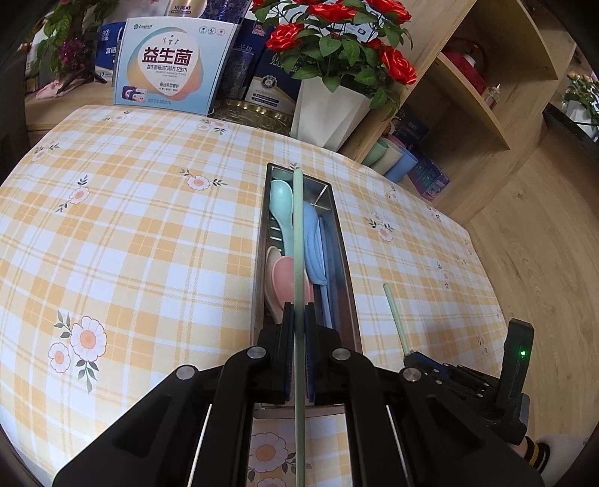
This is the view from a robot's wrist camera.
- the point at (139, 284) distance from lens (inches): 6.7
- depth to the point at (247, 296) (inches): 8.4
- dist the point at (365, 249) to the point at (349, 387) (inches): 11.4
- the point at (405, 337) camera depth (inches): 10.4
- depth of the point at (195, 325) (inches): 6.9
